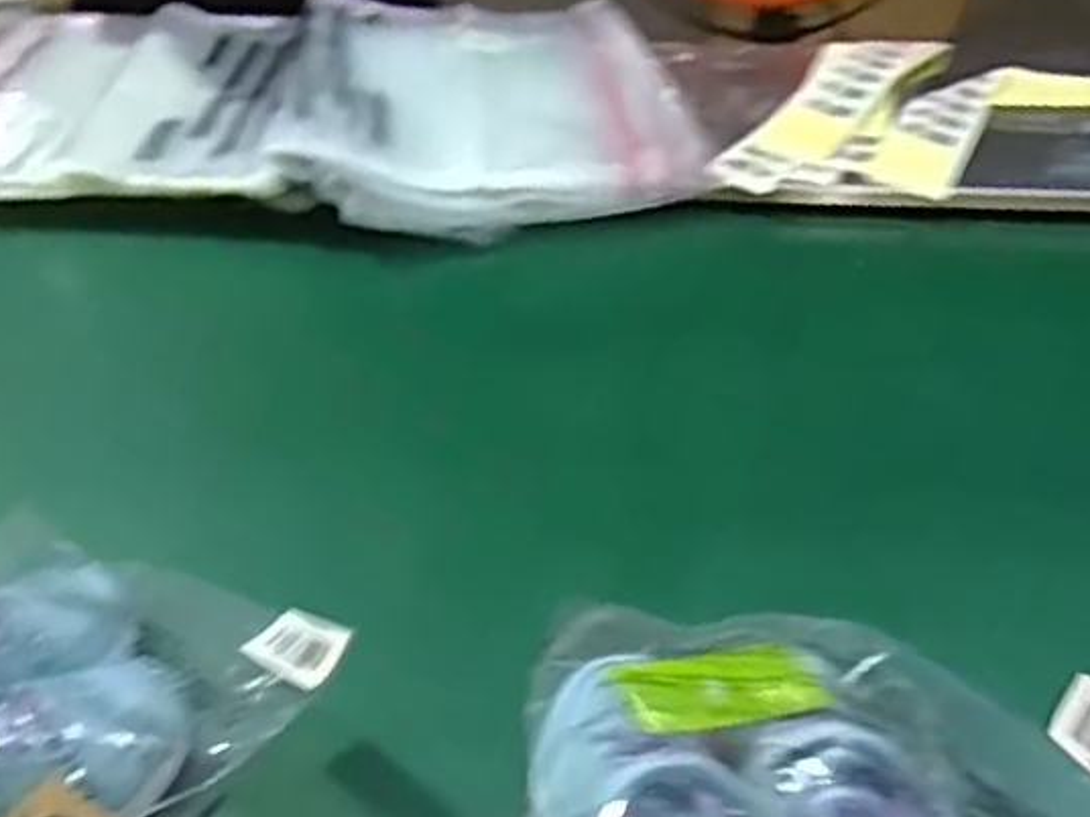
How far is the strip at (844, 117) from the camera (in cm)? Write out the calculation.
Opposite edges: (711, 173), (948, 48)
Real size ≈ 20.1 cm
Size in the image = sqrt((948 - 711)^2 + (173 - 48)^2) = 268 px
Focal length ≈ 1150 px
Depth = focal length * real size / size in the image = 1150 * 20.1 / 268 = 86.2 cm
